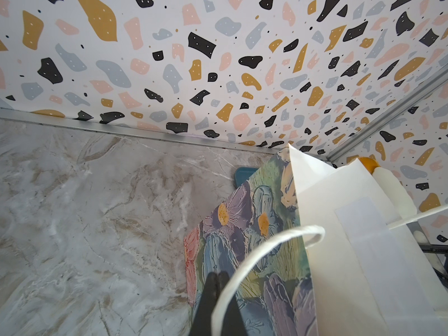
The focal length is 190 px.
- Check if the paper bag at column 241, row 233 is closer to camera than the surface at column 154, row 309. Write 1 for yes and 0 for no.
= 1
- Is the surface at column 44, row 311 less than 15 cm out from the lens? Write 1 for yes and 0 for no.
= 0
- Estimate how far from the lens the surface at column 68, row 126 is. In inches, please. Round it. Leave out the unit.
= 14
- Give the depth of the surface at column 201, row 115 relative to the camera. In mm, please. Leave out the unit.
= 483
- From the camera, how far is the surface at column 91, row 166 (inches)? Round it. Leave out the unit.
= 13
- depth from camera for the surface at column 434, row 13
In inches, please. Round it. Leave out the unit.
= 17
